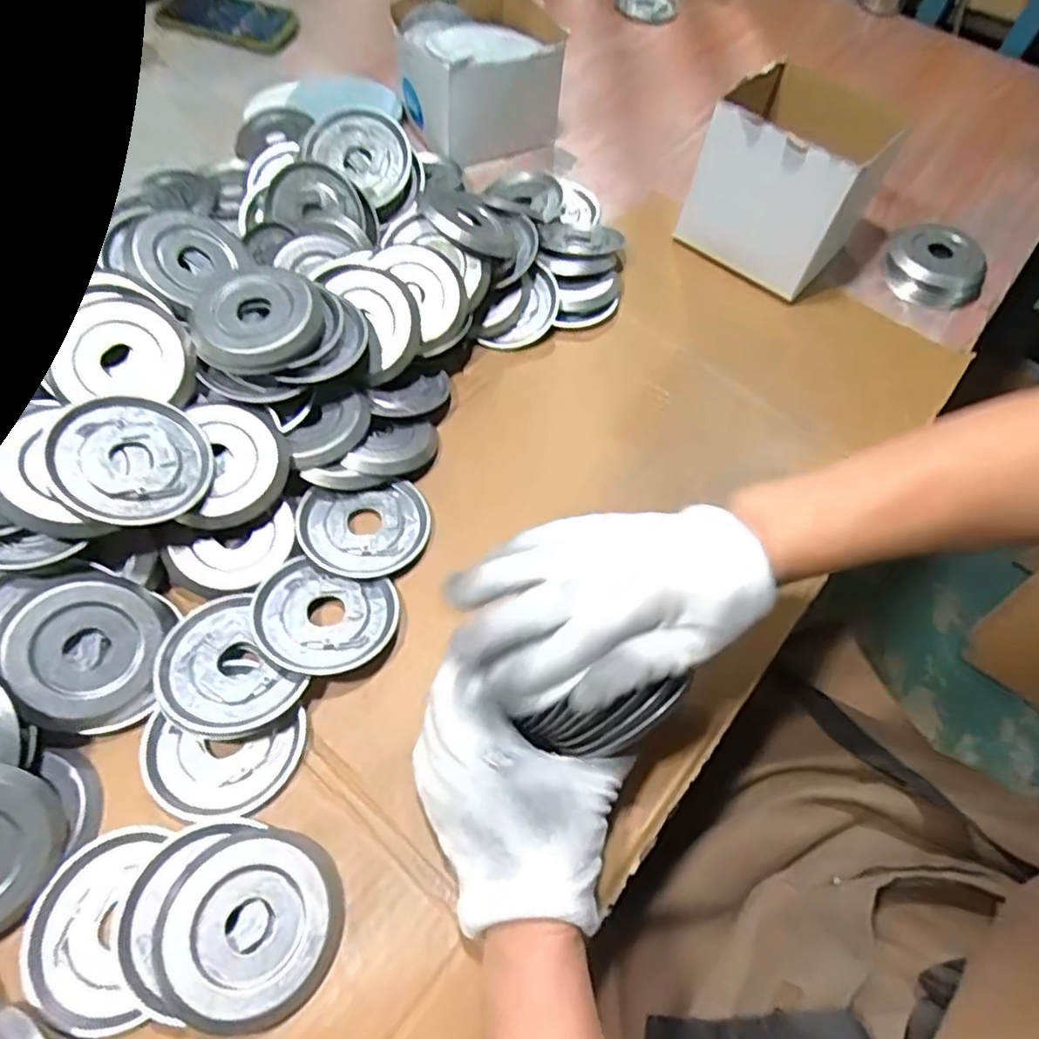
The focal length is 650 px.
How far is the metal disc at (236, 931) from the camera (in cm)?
32.1
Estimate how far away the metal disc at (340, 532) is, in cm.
43.3
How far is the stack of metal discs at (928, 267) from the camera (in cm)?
61.9
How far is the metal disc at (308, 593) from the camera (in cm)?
39.6
